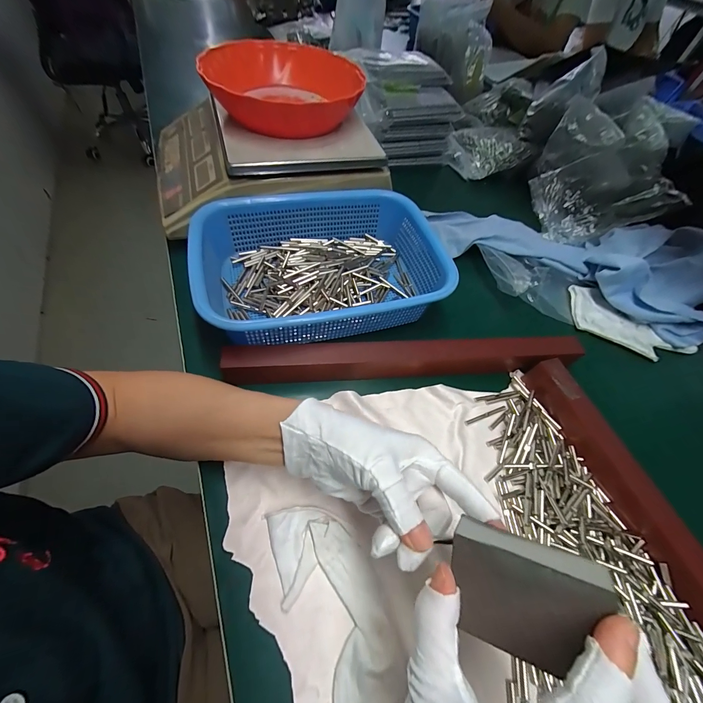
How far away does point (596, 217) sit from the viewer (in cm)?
49.8

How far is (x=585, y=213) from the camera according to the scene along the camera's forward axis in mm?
500

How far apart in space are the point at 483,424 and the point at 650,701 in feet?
0.730

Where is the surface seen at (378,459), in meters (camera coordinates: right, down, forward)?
(0.017, 0.066, 0.187)

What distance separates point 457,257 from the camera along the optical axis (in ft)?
1.536

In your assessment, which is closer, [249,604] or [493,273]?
[249,604]

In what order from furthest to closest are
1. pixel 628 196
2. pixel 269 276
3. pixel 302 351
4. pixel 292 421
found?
pixel 628 196
pixel 269 276
pixel 302 351
pixel 292 421

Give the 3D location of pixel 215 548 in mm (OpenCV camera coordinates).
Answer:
(-109, 157, 245)

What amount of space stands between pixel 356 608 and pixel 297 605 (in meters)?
0.044

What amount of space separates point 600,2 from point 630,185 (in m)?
1.812

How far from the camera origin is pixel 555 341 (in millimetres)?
352

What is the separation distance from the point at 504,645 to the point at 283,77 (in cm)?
65.6

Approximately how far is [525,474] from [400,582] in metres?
0.157

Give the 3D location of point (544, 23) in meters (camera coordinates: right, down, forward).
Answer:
(0.611, -1.038, 0.969)

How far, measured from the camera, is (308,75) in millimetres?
450

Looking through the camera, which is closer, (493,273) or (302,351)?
(302,351)

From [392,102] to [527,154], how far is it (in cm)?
27.7

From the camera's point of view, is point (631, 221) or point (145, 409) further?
point (631, 221)

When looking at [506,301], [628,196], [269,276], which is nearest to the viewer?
[269,276]

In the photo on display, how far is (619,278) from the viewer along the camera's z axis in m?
0.401

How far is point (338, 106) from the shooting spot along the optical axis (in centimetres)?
37.3

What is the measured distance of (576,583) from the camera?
0.454 feet

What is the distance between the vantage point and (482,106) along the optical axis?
0.675 m
